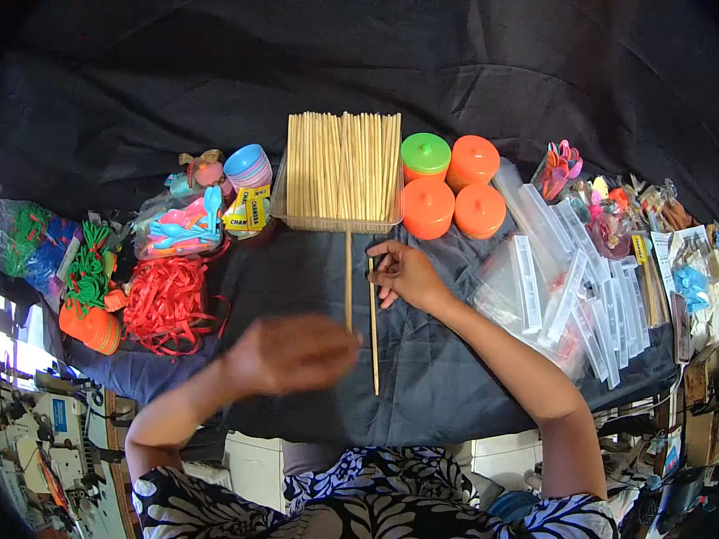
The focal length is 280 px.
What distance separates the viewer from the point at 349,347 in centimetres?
22.8

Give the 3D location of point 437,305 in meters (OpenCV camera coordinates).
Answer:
(0.094, 0.044, 0.323)

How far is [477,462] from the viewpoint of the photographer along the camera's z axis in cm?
85.6

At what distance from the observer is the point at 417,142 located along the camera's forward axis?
394 mm

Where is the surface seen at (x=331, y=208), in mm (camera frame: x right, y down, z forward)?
(-42, -92, 412)

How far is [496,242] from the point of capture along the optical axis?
41.6cm

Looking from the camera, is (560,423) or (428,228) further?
(428,228)

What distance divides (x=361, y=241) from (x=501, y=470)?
109.1 cm

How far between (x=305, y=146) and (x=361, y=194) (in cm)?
12.3

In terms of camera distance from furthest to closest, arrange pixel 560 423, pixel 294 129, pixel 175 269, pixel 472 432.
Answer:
pixel 294 129 > pixel 175 269 > pixel 472 432 > pixel 560 423

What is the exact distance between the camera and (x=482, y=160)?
1.305 ft

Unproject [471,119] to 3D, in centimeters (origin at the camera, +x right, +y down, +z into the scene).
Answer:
(20.1, -27.3, 42.1)

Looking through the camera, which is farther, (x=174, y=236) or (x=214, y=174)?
(x=214, y=174)

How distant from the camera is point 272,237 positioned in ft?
1.416

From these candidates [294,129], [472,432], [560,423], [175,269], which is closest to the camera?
[560,423]

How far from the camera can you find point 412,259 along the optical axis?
349 millimetres

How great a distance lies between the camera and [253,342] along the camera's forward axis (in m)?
0.222

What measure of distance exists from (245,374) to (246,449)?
0.970 m

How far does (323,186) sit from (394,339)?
24.8cm

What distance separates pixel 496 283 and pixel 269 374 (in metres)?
0.336

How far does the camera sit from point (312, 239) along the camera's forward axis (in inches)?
16.88

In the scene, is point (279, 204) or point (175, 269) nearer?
point (175, 269)

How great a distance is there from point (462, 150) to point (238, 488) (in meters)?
1.387
